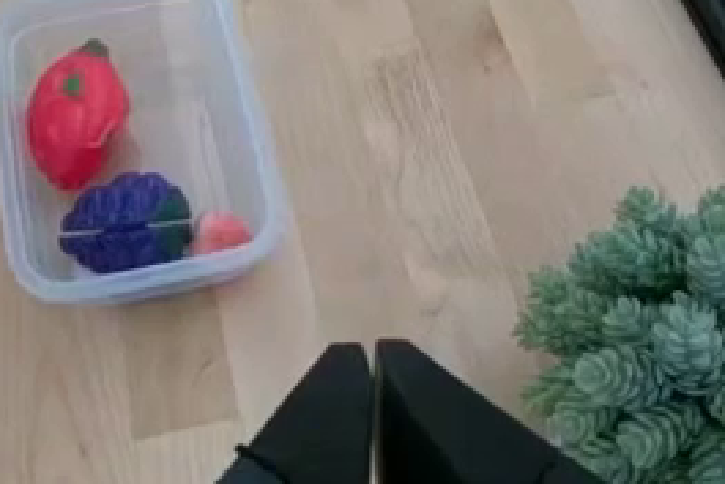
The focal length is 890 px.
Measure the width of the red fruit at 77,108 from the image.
0.045 metres.
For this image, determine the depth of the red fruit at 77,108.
0.422 metres.
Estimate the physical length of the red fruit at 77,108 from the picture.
0.070 metres.
